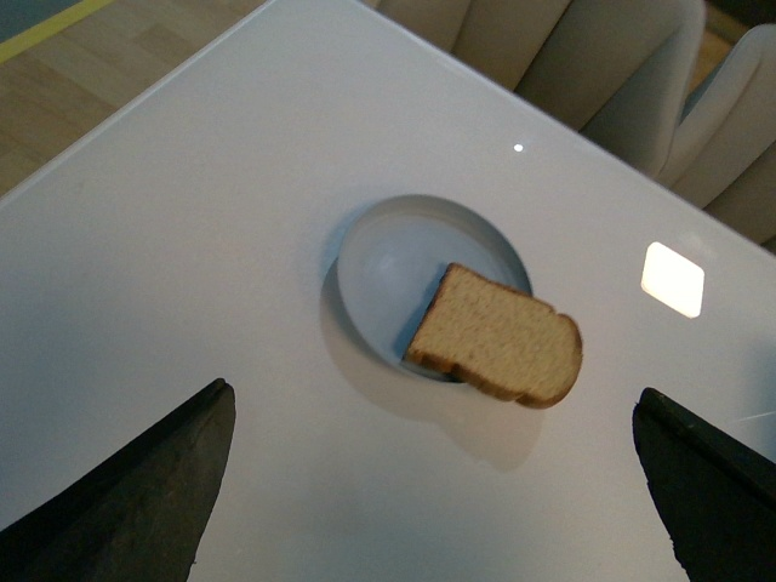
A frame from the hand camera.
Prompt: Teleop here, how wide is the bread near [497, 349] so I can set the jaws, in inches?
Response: approximately 5.6 in

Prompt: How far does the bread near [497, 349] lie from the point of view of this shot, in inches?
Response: approximately 16.6 in

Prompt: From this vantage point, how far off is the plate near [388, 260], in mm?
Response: approximately 471 mm

